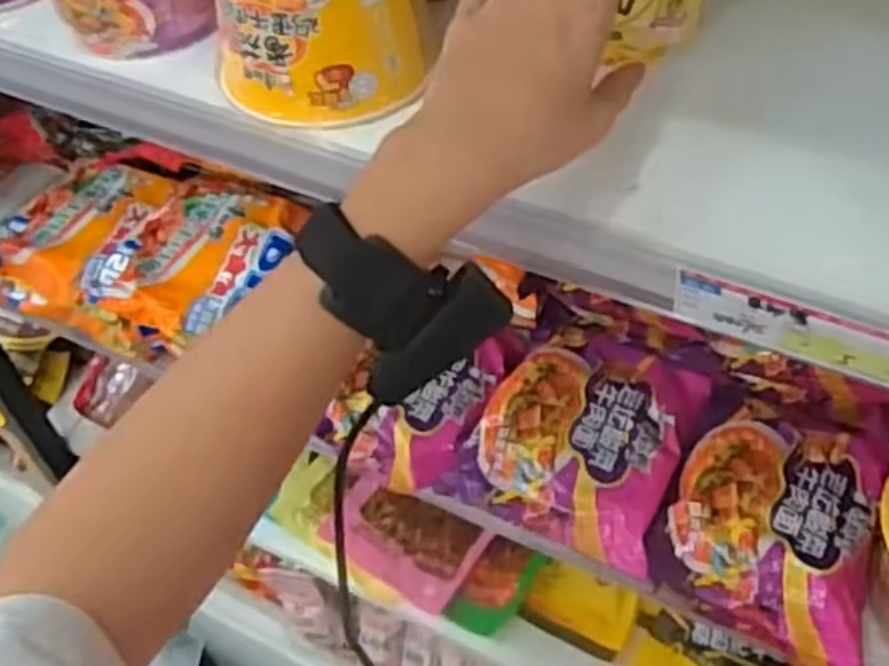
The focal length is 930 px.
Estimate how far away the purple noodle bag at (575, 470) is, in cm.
65.1
